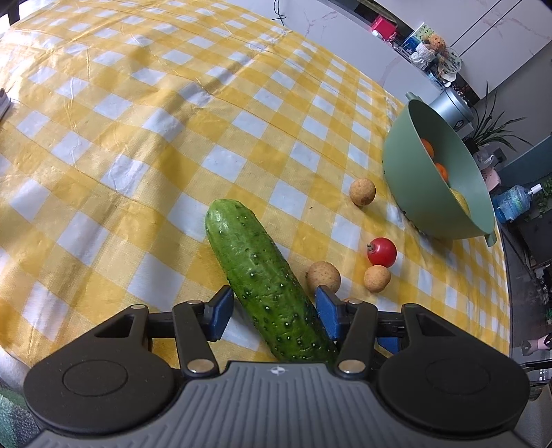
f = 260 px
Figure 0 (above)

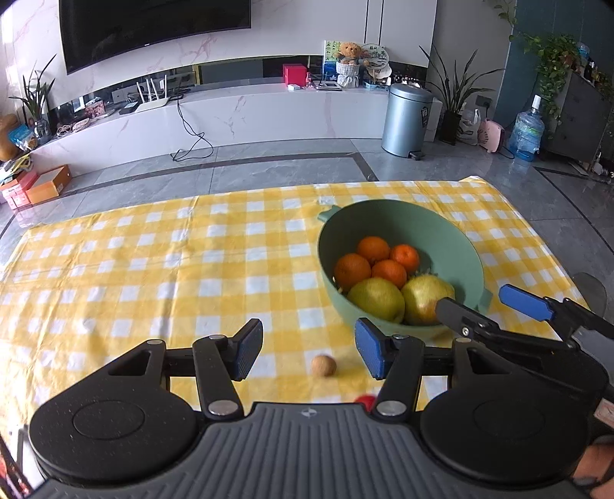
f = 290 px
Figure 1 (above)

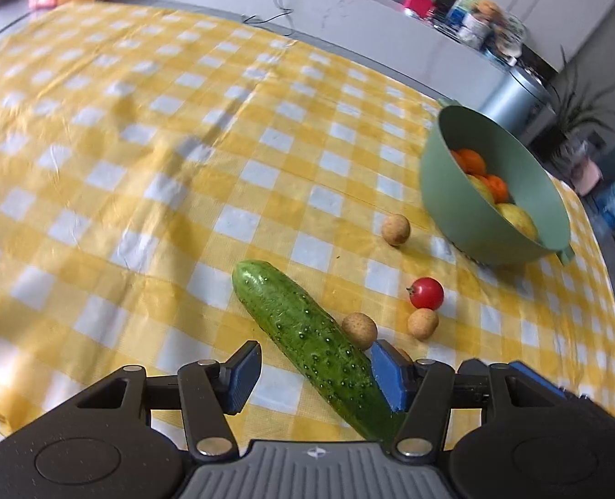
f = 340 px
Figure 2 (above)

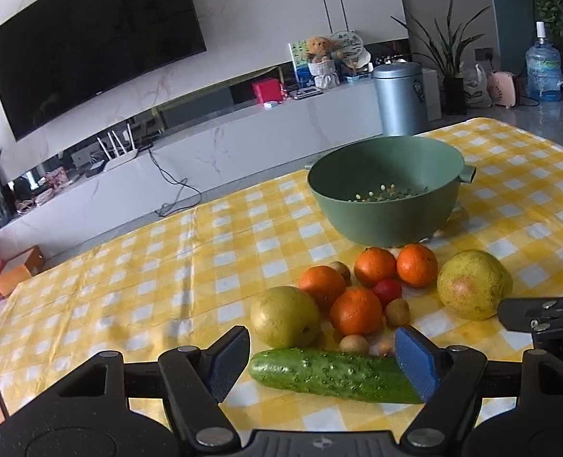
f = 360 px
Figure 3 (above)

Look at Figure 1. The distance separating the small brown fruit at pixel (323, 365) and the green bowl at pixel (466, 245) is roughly 23 cm.
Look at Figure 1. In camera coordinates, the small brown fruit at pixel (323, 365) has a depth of 27 cm.
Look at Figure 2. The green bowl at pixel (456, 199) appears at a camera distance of 28 cm.
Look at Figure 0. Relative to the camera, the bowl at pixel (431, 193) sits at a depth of 22 cm.
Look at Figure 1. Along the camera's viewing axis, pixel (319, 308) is 35 cm out.
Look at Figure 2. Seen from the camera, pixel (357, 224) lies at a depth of 30 cm.
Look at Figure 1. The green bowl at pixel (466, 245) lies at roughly 32 cm from the camera.
